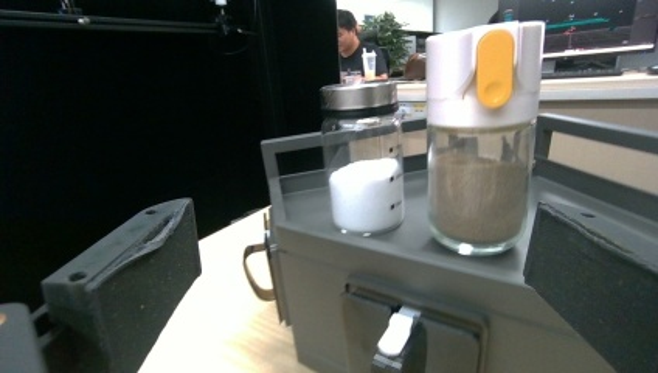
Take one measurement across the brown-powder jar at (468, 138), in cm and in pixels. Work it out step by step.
True size: about 5.6 cm
Edges: (429, 138), (534, 138)
Size in pixels = 534 - 429 = 105 px
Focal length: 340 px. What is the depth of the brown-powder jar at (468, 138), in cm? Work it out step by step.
Depth = focal length * true size / size in pixels = 340 * 5.6 / 105 = 18.1 cm
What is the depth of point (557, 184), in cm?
29.5
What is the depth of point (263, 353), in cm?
30.2
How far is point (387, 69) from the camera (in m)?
2.49
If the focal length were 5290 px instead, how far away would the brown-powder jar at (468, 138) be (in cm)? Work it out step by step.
Depth = focal length * true size / size in pixels = 5290 * 5.6 / 105 = 282.1 cm
